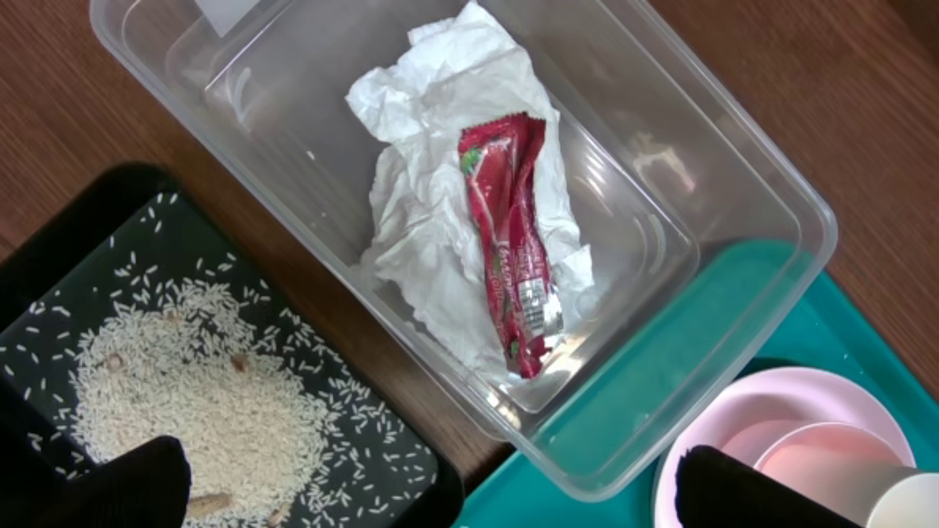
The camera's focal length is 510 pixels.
**To get my fingers lined up with the red sauce packet at pixel [512, 237], which way and how far do I move sideways? No need to be exact.**
0.04 m to the right

**Tool tip moves 0.12 m along its heading. Still short of the crumpled white napkin at pixel [420, 188] afterwards? (Y/N)**
Y

**How far away along the pointing direction is the red sauce packet at pixel [512, 237] from the gripper fingertips? No need to be exact.**
0.18 m

